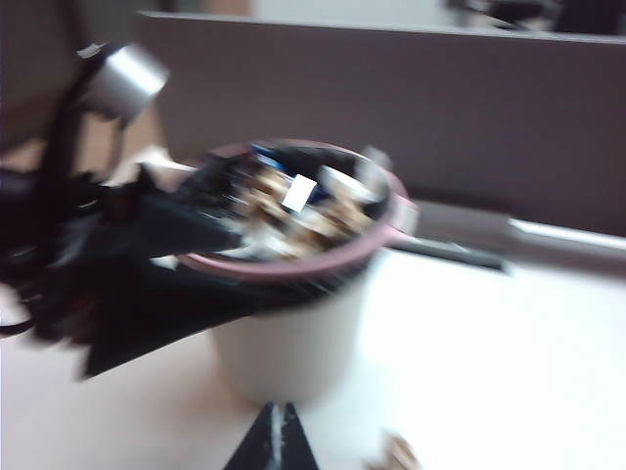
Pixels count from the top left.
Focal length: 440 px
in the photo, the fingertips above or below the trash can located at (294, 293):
below
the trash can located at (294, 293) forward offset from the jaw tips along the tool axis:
233 mm
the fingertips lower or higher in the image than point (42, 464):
higher
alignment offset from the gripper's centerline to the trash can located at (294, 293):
left by 16 mm, down by 159 mm
